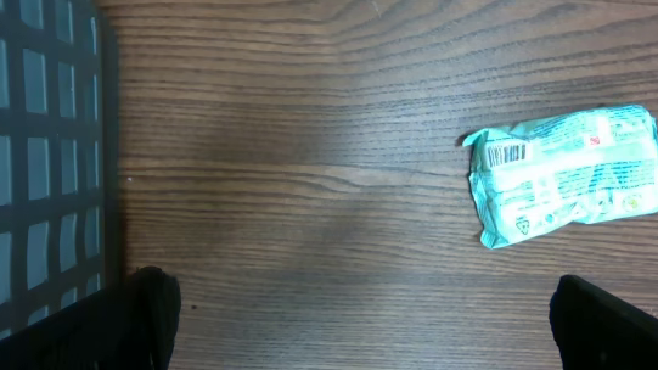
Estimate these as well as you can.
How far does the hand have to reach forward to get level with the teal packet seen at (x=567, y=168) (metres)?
About 0.148 metres

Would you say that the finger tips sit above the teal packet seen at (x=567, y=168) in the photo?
No

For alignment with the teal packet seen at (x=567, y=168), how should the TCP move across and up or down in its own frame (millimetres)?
130 millimetres to the right; 46 millimetres down

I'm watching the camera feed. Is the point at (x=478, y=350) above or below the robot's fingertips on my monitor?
Below

